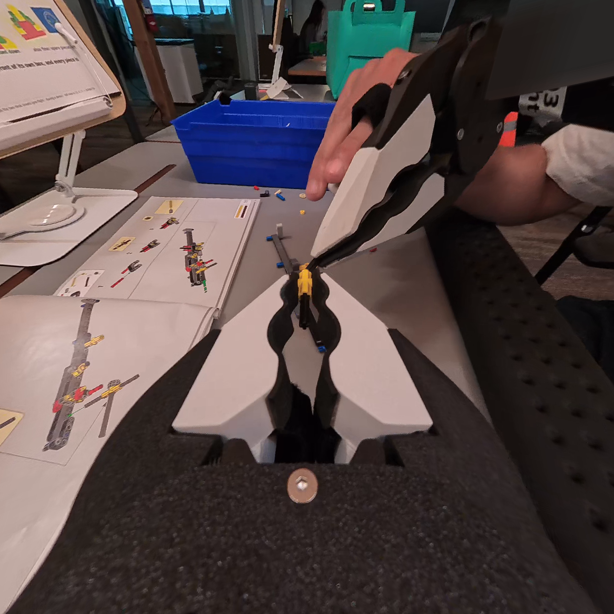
**Question:** The stand at [52, 124] from the yellow connector at [304, 282], distance, in mm?
**Answer:** Approximately 386 mm.

**Question:** When you look at this photo, can you tell me which of the two, the open instruction booklet at [159, 252] or the blue bin at [252, 143], is positioned farther away from the camera that took it?
**Answer:** The blue bin.

**Question:** Is the long dark grey beam assembly at [282, 247] at less than 200 mm from the camera? True or false?
**Answer:** False.

**Question:** I'm checking: the black axle at [303, 315] further than 300 mm from the camera? True or false?
**Answer:** False.

**Question:** Can you tell if pixel [68, 261] is closer to the camera than the yellow connector at [304, 282]? True or false?
**Answer:** False.

**Question:** The stand at [52, 124] or pixel [149, 131], which one's closer?
**Answer:** The stand at [52, 124].

